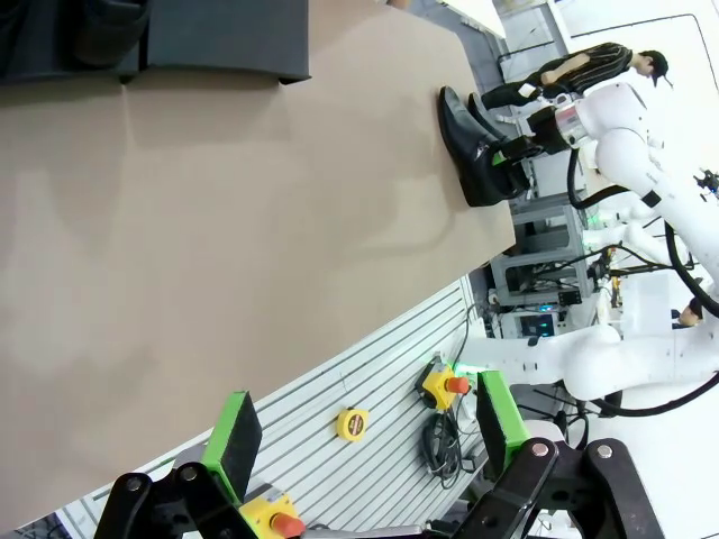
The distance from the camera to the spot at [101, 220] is 333 millimetres.
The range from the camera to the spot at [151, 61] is 312 millimetres.
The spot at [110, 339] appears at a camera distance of 330 millimetres.
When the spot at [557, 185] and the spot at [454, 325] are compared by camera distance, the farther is the spot at [557, 185].
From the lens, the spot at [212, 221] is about 424 millimetres away.
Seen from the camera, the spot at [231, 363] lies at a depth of 426 millimetres.
